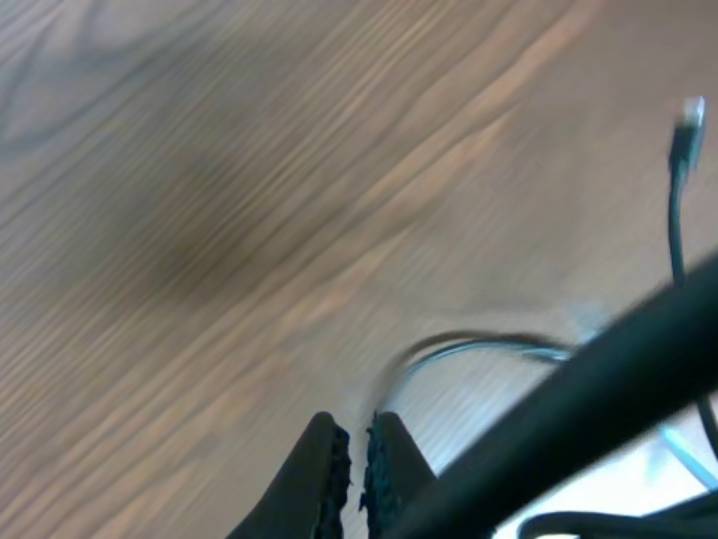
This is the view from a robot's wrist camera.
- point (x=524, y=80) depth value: 12.2 in.
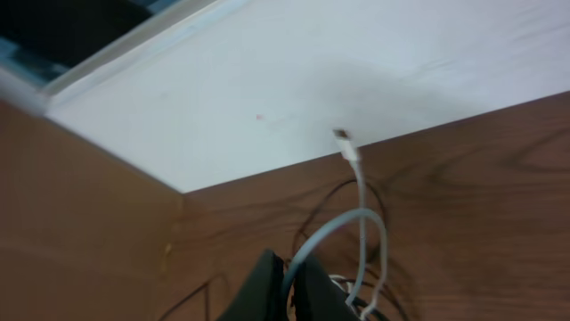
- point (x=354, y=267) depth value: 18.7 in.
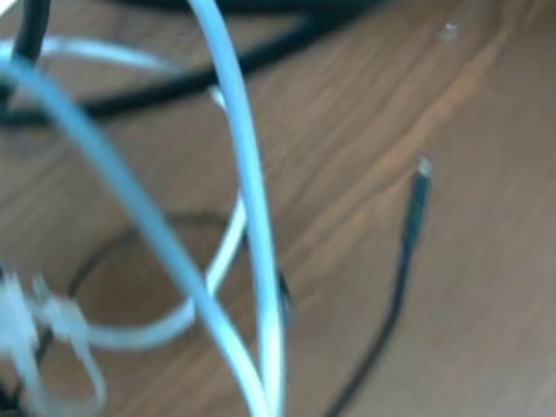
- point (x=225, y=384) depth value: 14.2 in.
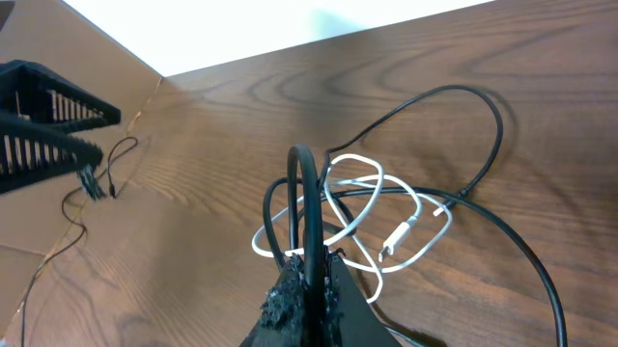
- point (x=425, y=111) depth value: 14.1 in.
